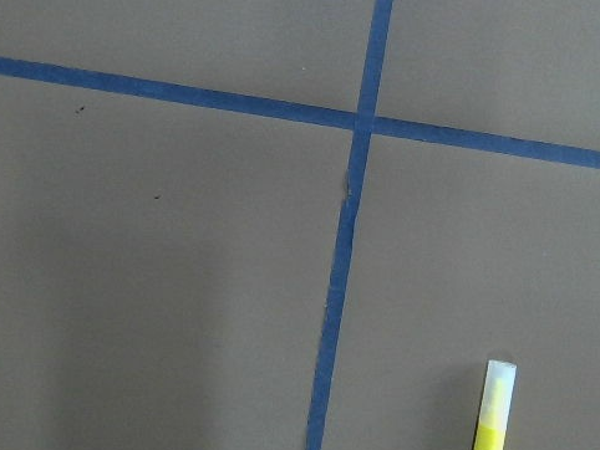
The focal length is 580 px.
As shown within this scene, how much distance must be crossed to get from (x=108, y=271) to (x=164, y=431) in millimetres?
97

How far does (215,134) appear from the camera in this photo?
0.326 meters

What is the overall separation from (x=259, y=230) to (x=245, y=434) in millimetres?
118

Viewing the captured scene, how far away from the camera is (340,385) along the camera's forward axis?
1.099 ft

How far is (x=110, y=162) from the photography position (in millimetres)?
326

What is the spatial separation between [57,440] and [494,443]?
0.249 m

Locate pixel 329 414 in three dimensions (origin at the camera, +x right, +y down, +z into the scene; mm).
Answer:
(17, 109, 336)

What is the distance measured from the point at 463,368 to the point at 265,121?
0.183m

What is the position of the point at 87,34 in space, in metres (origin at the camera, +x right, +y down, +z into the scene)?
(-0.120, -0.108, 0.322)

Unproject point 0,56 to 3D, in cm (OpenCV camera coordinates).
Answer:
(-16.9, -9.5, 32.2)

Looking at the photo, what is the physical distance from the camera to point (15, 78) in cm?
32.3

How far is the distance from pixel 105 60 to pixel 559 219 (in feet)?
0.905

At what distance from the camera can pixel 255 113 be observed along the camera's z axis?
32.6cm

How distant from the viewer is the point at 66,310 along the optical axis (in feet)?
1.081

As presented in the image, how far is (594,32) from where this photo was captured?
12.90 inches

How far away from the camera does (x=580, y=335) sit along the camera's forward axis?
336mm

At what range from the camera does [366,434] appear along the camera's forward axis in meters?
0.337

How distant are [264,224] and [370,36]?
0.405 feet
